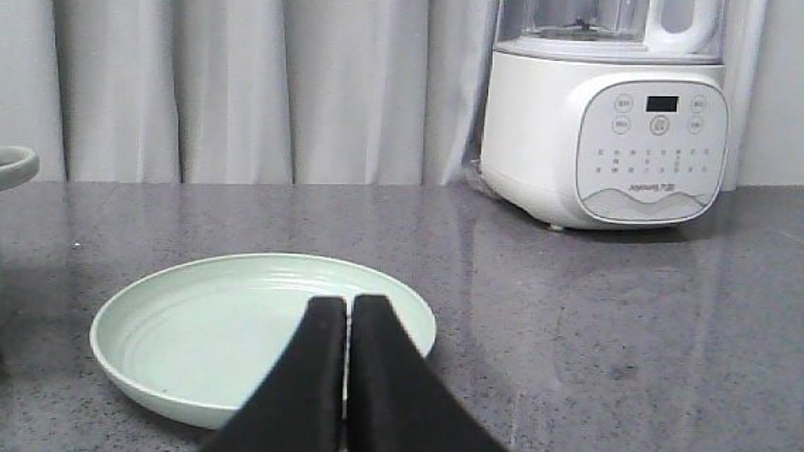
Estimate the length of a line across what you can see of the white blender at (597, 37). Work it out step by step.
Physical size ≈ 22.3 cm
Edge pixels: (497, 31), (721, 46)
Size in the image = √((721 − 497)² + (46 − 31)²) = 225 px
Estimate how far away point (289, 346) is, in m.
0.097
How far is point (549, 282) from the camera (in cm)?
56.5
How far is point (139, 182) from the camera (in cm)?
80.8
